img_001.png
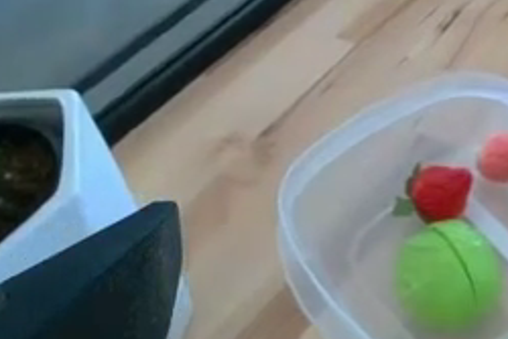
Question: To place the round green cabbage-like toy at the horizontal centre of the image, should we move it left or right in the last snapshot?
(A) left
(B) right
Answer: A

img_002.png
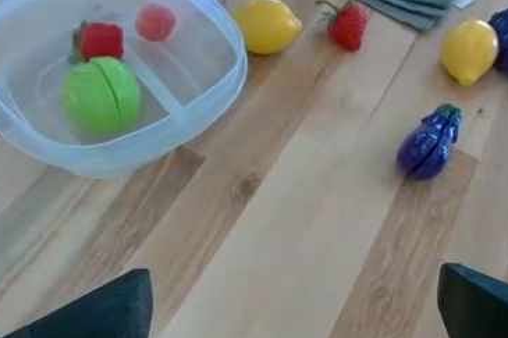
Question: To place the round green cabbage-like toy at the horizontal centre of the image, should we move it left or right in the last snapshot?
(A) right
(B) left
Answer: A

